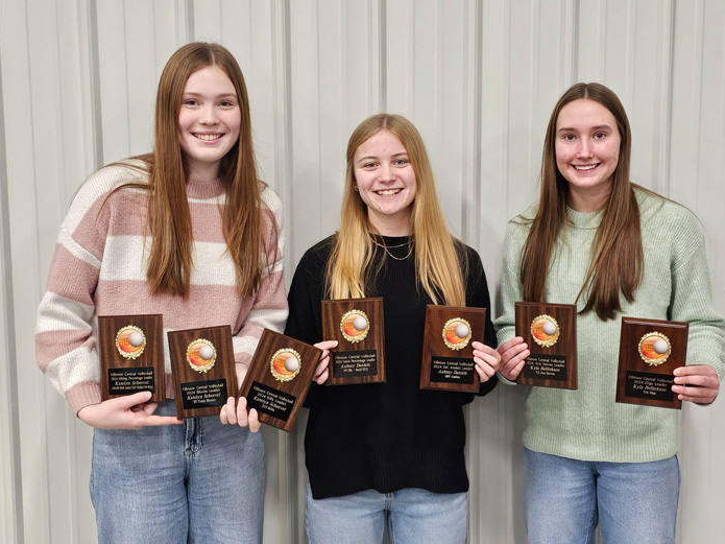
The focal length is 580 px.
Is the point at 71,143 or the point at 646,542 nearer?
the point at 646,542

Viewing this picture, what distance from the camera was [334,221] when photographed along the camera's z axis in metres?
2.15

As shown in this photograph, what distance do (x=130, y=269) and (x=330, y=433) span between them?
29.8 inches

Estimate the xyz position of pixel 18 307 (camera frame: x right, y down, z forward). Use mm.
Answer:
(-1253, 129, 2130)

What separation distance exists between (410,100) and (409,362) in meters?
0.97

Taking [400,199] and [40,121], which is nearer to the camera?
[400,199]

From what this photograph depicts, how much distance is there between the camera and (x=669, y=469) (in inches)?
69.8

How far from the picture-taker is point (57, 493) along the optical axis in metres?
2.18

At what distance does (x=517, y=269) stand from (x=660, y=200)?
497mm

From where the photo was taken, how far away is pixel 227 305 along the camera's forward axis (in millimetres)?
1707

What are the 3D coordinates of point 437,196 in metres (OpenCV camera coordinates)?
(0.26, -0.26, 1.96)

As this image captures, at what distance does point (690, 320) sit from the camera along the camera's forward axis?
177 centimetres

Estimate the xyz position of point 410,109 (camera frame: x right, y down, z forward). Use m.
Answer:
(0.18, -0.60, 2.11)

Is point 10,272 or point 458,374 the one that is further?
point 10,272

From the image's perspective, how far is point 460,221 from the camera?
216 centimetres

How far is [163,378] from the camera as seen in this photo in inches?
61.7

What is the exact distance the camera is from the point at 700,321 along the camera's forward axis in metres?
1.77

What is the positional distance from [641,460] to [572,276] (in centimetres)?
59

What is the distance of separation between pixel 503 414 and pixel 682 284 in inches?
31.6

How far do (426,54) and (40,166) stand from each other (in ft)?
4.75

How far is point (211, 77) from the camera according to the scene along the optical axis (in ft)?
5.39
